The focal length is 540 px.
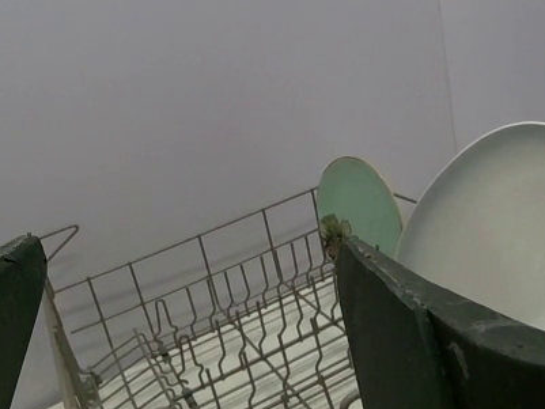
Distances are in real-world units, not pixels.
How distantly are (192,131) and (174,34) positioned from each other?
0.136m

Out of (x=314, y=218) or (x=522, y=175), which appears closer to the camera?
(x=522, y=175)

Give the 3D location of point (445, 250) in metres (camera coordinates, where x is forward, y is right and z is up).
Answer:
(0.616, 0.188, -0.051)

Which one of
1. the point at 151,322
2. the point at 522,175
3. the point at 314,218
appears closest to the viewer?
the point at 522,175

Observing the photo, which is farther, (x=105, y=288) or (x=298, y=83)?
(x=298, y=83)

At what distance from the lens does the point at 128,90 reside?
2.296 ft

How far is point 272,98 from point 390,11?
25.7 centimetres

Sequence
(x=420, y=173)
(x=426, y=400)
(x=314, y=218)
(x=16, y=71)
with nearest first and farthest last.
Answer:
(x=426, y=400), (x=16, y=71), (x=314, y=218), (x=420, y=173)

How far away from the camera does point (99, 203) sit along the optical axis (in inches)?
28.06

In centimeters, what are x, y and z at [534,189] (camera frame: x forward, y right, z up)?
(51.6, 23.7, 1.4)

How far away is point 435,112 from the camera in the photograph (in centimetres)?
98.1

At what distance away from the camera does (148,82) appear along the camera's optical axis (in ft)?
2.335

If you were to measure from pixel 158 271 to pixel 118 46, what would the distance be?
322 mm

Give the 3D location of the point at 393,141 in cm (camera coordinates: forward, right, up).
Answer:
(95.0, 20.6, 10.9)

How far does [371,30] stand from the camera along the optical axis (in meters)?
0.876

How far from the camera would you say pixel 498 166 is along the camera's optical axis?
1.768ft

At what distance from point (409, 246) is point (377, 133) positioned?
0.326m

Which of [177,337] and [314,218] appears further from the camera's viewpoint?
[314,218]

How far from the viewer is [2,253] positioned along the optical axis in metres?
0.119

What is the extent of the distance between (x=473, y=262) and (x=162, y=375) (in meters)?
0.411

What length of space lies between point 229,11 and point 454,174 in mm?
387

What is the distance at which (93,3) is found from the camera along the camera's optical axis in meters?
0.654

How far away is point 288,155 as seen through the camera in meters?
0.846
